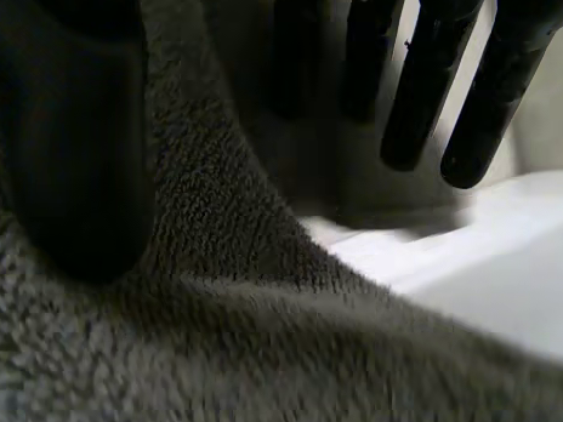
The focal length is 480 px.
**Question:** Distance of the spot at (530, 104) from the lens in centimeters?
**Answer:** 75.4

**Question:** What's farther from the viewpoint: the spot at (534, 199) or the spot at (546, 74)?
**Answer:** spot at (546, 74)

**Question:** Could you estimate how far the spot at (484, 184) is from the camera in centimeters?
**Answer:** 76.6

**Question:** From the spot at (484, 184), how far is the spot at (546, 74) in centimeters?
**Answer:** 18.6

**Question:** How far is the spot at (534, 199) from the spot at (530, 104) in centimeters?
**Answer:** 21.6

